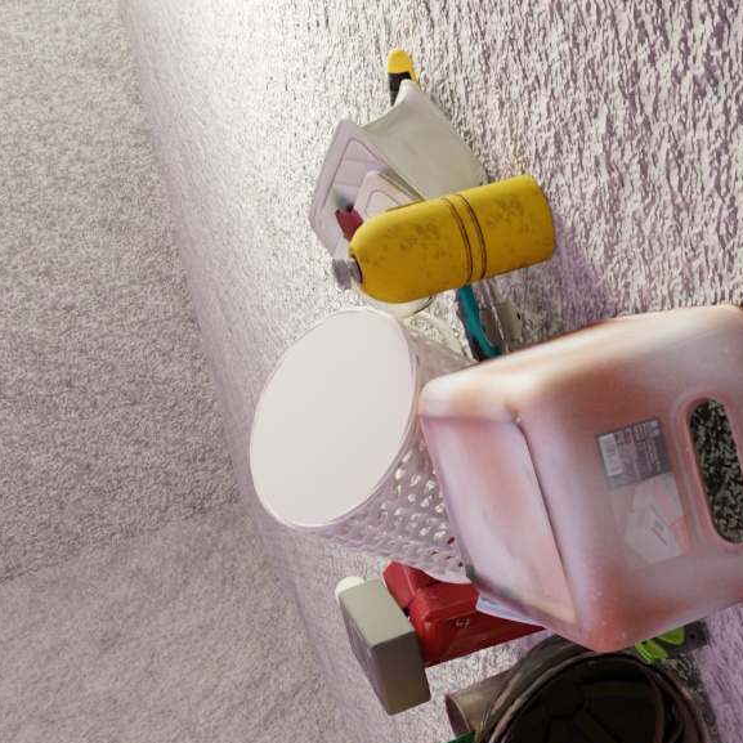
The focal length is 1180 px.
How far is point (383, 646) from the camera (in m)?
1.146
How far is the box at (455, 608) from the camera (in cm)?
114.8
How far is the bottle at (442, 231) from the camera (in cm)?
90.1
